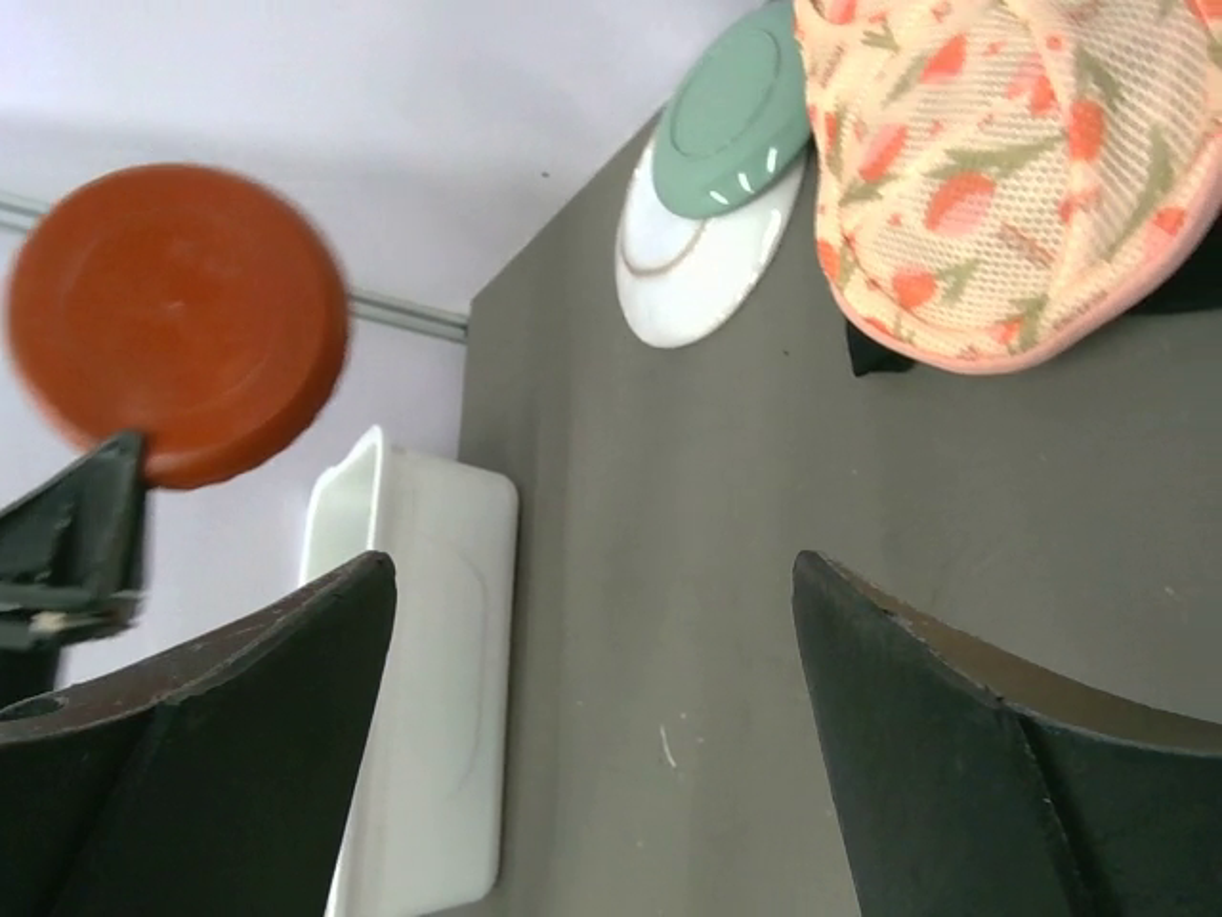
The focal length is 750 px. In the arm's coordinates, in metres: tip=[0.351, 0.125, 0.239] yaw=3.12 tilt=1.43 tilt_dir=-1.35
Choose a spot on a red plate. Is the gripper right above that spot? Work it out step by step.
Red plate: pixel (180, 306)
Spot straight below the gripper: (1144, 662)
Offset right in the image: about -0.253 m
Offset up in the image: about 0.183 m
Image right, in the arm's axes = (cos(yaw), sin(yaw)) = (cos(3.12), sin(3.12)) = (-1.000, 0.022)
Image up, in the arm's axes = (-sin(yaw), cos(yaw)) = (-0.022, -1.000)
Move = offset right * image right + offset up * image up = -0.253 * (-1.000, 0.022) + 0.183 * (-0.022, -1.000) = (0.249, -0.189) m
New position = tip + move = (0.351, 0.125) + (0.249, -0.189) = (0.600, -0.064) m
Distance to move = sqrt(0.249^2 + (-0.189)^2) = 0.313 m
Lined up (within 0.02 m)? 0.313 >= 0.02, so no
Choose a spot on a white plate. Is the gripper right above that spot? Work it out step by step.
White plate: pixel (684, 272)
Spot straight below the gripper: (1144, 662)
Offset right in the image: about -0.200 m
Offset up in the image: about 0.287 m
Image right, in the arm's axes = (cos(yaw), sin(yaw)) = (cos(3.12), sin(3.12)) = (-1.000, 0.022)
Image up, in the arm's axes = (-sin(yaw), cos(yaw)) = (-0.022, -1.000)
Move = offset right * image right + offset up * image up = -0.200 * (-1.000, 0.022) + 0.287 * (-0.022, -1.000) = (0.194, -0.291) m
New position = tip + move = (0.351, 0.125) + (0.194, -0.291) = (0.545, -0.166) m
Distance to move = sqrt(0.194^2 + (-0.291)^2) = 0.350 m
Lined up (within 0.02 m)? 0.350 >= 0.02, so no
